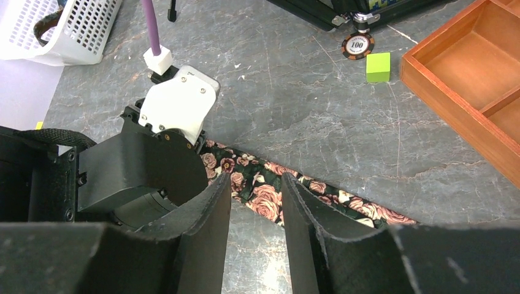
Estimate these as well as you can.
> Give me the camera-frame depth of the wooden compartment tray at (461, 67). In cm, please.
28.4 centimeters.
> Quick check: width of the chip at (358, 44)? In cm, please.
3.9 centimeters.
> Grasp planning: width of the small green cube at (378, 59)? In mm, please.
24 millimeters.
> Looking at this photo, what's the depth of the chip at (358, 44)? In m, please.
0.339 meters.
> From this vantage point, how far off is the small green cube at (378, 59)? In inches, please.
11.9 inches.
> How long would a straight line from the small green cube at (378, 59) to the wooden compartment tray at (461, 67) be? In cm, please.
8.6 centimeters.
